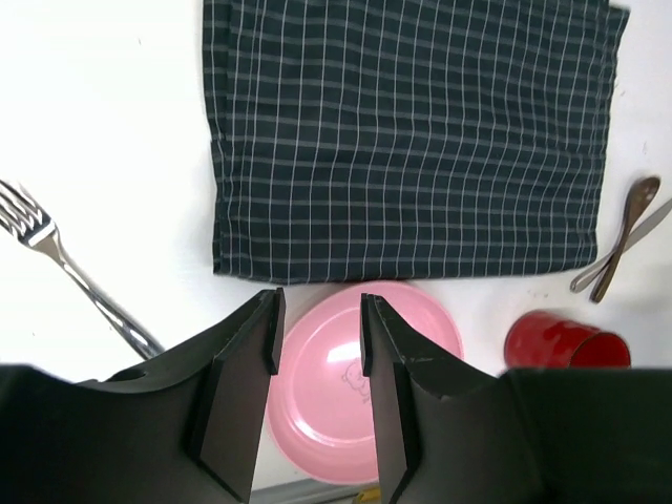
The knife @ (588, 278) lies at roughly 48.3 centimeters from the camera.
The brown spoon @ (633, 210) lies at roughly 47.6 centimeters from the camera.
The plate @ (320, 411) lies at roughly 39.0 centimeters from the camera.
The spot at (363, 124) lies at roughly 35.1 centimeters from the camera.
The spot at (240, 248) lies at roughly 33.7 centimeters from the camera.
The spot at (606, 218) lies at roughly 47.7 centimeters from the camera.
